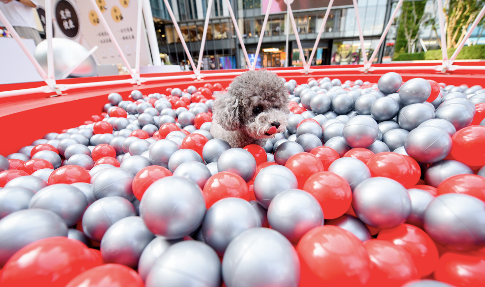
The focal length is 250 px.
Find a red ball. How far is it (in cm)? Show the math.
Location: (414, 246)
Opposite edges: (392, 227), (437, 266)
Apparent span = √((437 − 392)² + (266 − 227)²) = 60 px
True span ≈ 7.2 cm
Depth = focal length × true span ÷ apparent span = 250 × 7.2 ÷ 60 = 30.0 cm
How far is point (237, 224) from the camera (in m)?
0.296
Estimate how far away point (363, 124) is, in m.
0.486
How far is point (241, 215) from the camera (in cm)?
30.2
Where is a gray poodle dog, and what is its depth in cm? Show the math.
Location: (250, 109)
Opposite edges: (217, 138), (282, 82)
Apparent span = √((282 − 217)² + (138 − 82)²) = 86 px
True span ≈ 16.6 cm
Depth = focal length × true span ÷ apparent span = 250 × 16.6 ÷ 86 = 48.3 cm
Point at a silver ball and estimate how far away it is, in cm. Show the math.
Location: (171, 208)
Opposite edges: (140, 212), (205, 201)
Apparent span = √((205 − 140)² + (212 − 201)²) = 66 px
True span ≈ 7.6 cm
Depth = focal length × true span ÷ apparent span = 250 × 7.6 ÷ 66 = 28.8 cm
